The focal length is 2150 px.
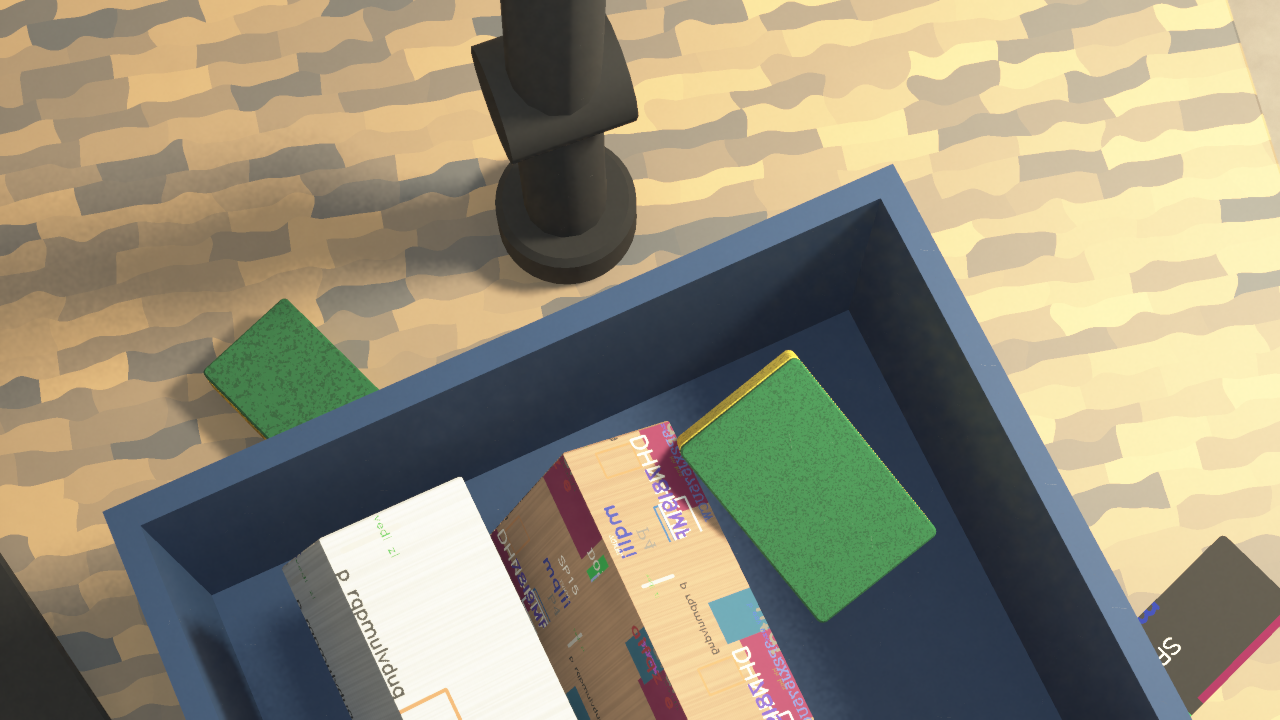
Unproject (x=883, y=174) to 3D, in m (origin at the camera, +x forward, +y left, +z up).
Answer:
(1.017, -0.115, 0.088)

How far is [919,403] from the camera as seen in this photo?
111.1 cm

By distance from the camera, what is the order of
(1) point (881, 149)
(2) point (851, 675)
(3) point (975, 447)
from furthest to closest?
1. (1) point (881, 149)
2. (2) point (851, 675)
3. (3) point (975, 447)

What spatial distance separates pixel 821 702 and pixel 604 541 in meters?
0.205

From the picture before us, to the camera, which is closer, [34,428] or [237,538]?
[237,538]

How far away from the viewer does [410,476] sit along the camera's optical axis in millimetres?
1090

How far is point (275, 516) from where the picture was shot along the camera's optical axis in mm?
1049

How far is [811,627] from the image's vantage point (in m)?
1.122

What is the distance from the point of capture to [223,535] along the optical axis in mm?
1039

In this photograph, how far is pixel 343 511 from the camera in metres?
1.094

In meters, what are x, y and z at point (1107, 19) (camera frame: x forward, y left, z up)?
(1.227, -0.267, 0.194)

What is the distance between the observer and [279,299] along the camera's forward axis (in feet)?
3.868

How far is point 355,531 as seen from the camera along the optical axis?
0.932m

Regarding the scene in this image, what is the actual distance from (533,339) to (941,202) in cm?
30.6

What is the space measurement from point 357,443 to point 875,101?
0.386 m

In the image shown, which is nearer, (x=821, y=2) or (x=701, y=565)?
(x=701, y=565)

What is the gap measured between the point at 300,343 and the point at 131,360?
99 millimetres
